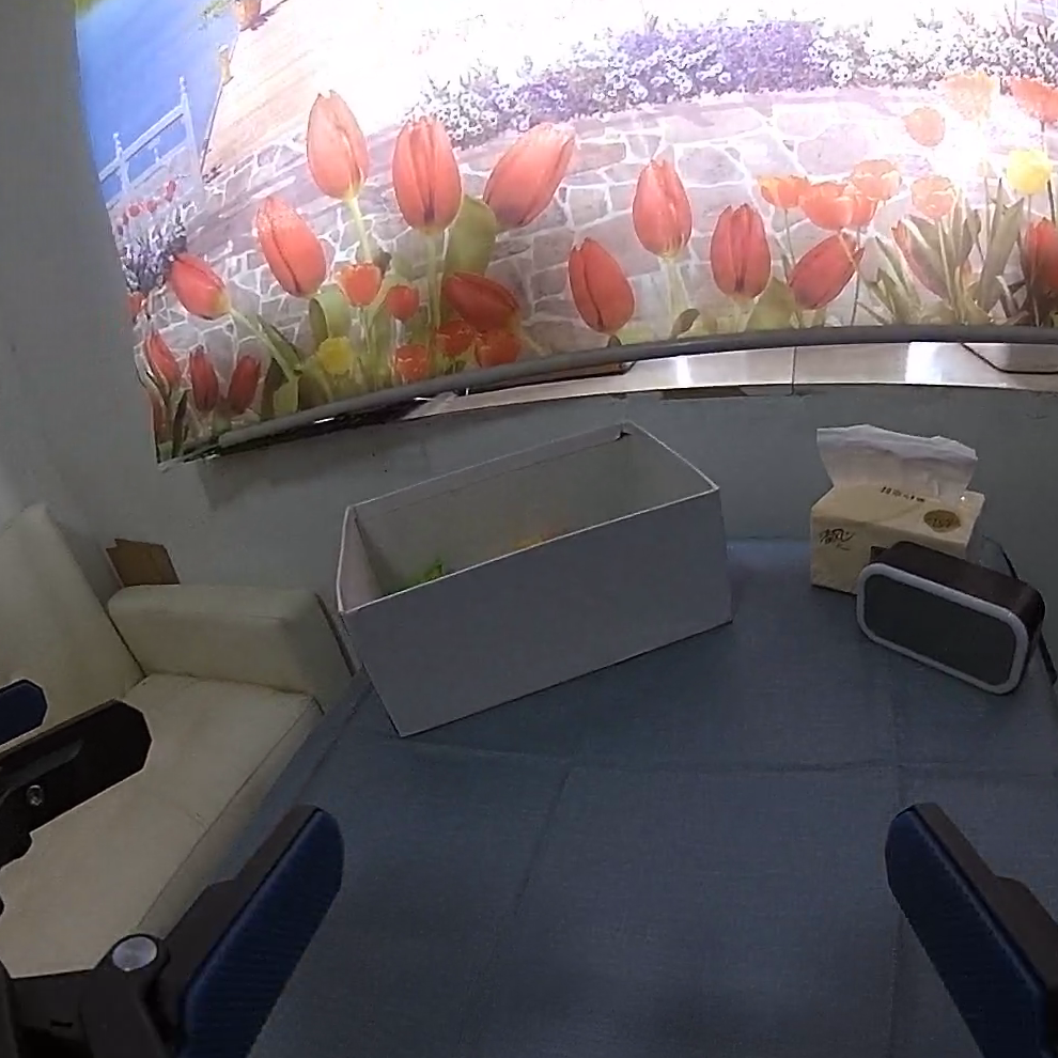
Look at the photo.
Q1. Would you say the white box at [579, 551] is wider than 40 cm? Answer yes or no.
A1. No

Q2. Give the depth of the cream tissue pack at [895, 483] relative to the camera. Give it in cm.
A2. Estimated at 48.7 cm.

Q3. Camera distance of the white box at [579, 551]? Give it in cm.
A3. Roughly 45.5 cm from the viewpoint.

Q4. Find the distance between the blue cloth at [616, 999] and the camera. Give it in cm.
A4. 29.3 cm or so.

